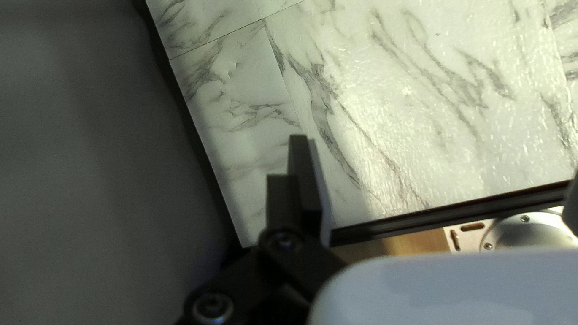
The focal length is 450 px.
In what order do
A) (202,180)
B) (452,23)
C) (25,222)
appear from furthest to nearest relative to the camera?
(202,180)
(452,23)
(25,222)

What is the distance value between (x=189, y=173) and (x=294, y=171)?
566 millimetres

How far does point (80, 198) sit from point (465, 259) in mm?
481

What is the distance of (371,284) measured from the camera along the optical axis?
0.246ft

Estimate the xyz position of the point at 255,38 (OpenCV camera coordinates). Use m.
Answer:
(-0.047, -0.168, 0.614)

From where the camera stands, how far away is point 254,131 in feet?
2.14

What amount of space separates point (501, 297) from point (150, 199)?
0.55 m

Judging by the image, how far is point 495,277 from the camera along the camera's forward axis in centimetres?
7.7

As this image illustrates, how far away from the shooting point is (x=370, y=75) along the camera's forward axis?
586 mm

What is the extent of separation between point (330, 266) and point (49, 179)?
17.48 inches

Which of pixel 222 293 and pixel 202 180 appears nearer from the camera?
pixel 222 293

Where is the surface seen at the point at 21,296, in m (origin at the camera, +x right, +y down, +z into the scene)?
(-0.244, 0.123, 0.399)

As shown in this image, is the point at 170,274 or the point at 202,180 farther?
the point at 202,180

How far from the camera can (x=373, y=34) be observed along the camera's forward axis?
22.48 inches

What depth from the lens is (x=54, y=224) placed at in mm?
448

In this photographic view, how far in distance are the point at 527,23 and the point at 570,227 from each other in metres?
0.44

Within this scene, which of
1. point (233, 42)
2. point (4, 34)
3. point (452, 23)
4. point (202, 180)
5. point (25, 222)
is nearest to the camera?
point (25, 222)

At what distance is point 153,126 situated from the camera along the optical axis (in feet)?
2.04

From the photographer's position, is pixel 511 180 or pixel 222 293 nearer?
pixel 222 293

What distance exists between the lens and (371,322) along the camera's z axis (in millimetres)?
69

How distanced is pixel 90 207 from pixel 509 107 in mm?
494

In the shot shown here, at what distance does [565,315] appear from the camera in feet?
0.23

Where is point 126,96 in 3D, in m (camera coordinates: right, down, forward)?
(-0.216, -0.087, 0.589)
